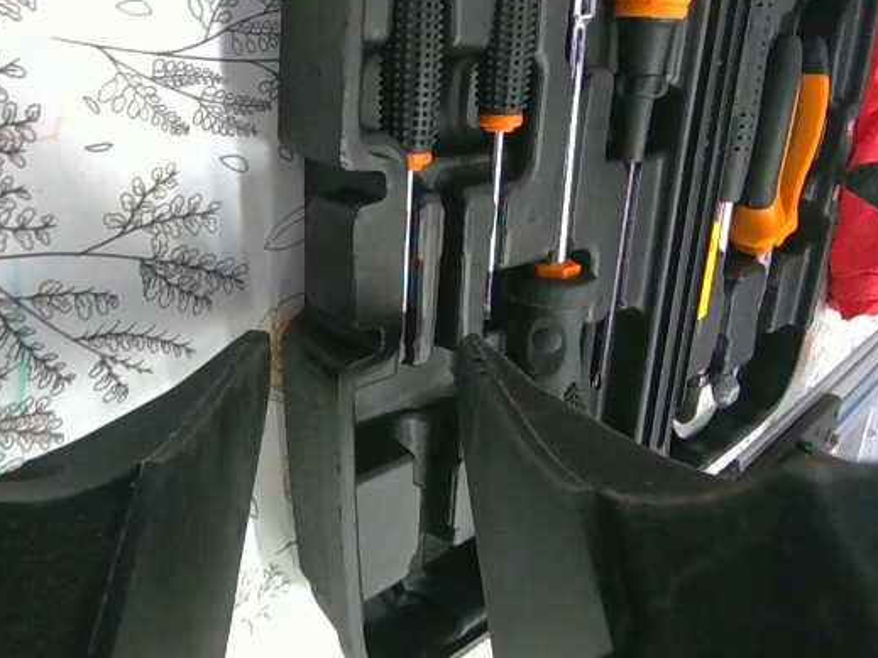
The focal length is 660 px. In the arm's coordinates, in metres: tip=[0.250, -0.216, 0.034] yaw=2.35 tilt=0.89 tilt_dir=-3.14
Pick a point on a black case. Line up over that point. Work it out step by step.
Black case: pixel (381, 498)
Where the gripper would land: (360, 343)
Gap right in the picture ≈ 0.005 m
Gap up in the picture ≈ -0.042 m
Picture right, in the arm's axes = (cos(yaw), sin(yaw)) = (cos(2.35), sin(2.35)) = (-0.703, 0.711)
Picture up, in the arm's axes = (-sin(yaw), cos(yaw)) = (-0.711, -0.703)
Move = gap right × picture right + gap up × picture up = 0.005 × (-0.703, 0.711) + (-0.042) × (-0.711, -0.703) = (0.026, 0.033) m
Goal = tip + move = (0.250, -0.216) + (0.026, 0.033) = (0.276, -0.183) m
Distance to move = √(0.026² + 0.033²) = 0.042 m
Lined up before moving (within 0.02 m)? 0.042 ≥ 0.02, so no
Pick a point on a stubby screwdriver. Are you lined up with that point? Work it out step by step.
Stubby screwdriver: pixel (408, 92)
Where the gripper would land: (360, 343)
Gap right in the picture ≈ 0.010 m
Gap up in the picture ≈ 0.055 m
Picture right, in the arm's axes = (cos(yaw), sin(yaw)) = (cos(2.35), sin(2.35)) = (-0.703, 0.711)
Picture up, in the arm's axes = (-sin(yaw), cos(yaw)) = (-0.711, -0.703)
Move = gap right × picture right + gap up × picture up = 0.010 × (-0.703, 0.711) + 0.055 × (-0.711, -0.703) = (-0.046, -0.032) m
Goal = tip + move = (0.250, -0.216) + (-0.046, -0.032) = (0.204, -0.248) m
Distance to move = √((-0.046)² + (-0.032)²) = 0.056 m
Lined up (within 0.02 m)? 0.056 ≥ 0.02, so no
